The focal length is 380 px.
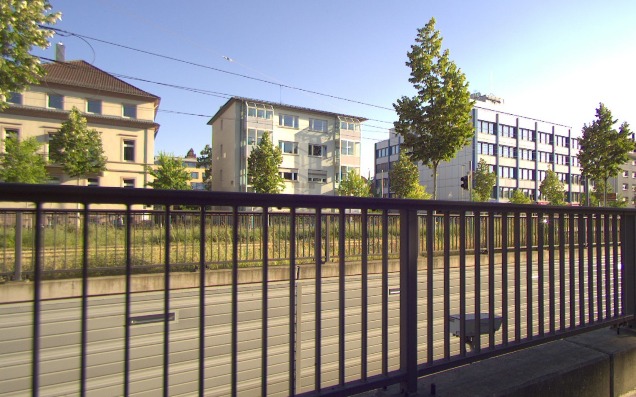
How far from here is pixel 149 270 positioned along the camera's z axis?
19.9ft

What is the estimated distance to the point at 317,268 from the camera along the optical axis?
7510 millimetres

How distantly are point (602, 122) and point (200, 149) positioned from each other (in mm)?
66322

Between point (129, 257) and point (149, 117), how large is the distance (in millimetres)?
35231

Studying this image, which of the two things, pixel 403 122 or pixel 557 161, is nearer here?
pixel 403 122

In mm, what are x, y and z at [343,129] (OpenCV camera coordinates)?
(3207, -8051, 46286)

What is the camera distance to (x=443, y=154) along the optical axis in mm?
10310

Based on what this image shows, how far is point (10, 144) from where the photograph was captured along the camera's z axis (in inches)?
1098

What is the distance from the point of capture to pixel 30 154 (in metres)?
28.9

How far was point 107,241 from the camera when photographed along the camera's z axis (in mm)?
16026

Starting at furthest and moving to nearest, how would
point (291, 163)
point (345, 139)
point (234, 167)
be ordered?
point (345, 139), point (291, 163), point (234, 167)

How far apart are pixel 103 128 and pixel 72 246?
2637 cm

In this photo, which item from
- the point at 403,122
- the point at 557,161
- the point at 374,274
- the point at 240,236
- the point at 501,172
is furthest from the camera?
the point at 557,161

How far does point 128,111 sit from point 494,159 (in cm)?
5224

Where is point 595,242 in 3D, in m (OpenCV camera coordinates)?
(2.13, 0.32, 2.77)

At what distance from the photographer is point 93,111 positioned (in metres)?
35.9

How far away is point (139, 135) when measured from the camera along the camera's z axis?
37593 millimetres

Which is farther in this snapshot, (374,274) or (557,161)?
(557,161)

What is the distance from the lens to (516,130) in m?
62.9

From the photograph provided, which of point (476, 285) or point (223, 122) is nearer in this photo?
point (476, 285)

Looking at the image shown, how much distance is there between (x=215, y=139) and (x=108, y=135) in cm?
1438

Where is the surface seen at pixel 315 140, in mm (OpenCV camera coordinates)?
(-214, -6735, 46101)

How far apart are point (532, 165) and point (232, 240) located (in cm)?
6405
